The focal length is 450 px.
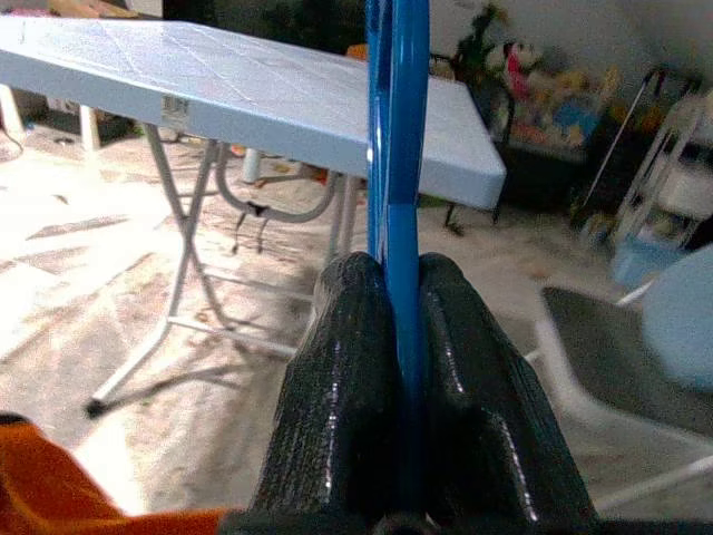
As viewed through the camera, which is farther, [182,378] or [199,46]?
[182,378]

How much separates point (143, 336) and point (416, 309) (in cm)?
125.9

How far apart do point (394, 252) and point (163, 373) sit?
114.6cm

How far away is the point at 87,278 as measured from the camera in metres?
1.34

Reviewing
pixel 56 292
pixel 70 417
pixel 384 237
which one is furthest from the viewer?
pixel 56 292

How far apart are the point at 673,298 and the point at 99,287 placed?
1.42 metres

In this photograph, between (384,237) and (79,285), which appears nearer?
(384,237)

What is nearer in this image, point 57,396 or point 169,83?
point 169,83

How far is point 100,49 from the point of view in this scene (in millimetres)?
582

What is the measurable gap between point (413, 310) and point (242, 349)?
47.10 inches

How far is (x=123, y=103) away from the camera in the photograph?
51.4 centimetres

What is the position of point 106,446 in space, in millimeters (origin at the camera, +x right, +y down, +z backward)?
(-499, 369, -912)

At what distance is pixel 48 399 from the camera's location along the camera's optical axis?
977mm

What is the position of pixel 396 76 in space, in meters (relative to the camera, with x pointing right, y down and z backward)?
(0.007, -0.032, -0.078)

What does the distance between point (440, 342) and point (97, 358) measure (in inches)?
48.34

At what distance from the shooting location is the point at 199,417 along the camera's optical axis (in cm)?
100.8

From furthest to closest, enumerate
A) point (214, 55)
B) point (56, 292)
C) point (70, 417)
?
point (56, 292) > point (70, 417) > point (214, 55)

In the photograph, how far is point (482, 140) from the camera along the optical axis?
1.828ft

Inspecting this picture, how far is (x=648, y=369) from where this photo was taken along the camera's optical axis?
801mm

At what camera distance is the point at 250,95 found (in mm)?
554

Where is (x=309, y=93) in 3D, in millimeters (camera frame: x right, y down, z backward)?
(-62, -235, -626)

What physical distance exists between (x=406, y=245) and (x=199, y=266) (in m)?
1.20

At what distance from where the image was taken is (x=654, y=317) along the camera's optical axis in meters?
0.86
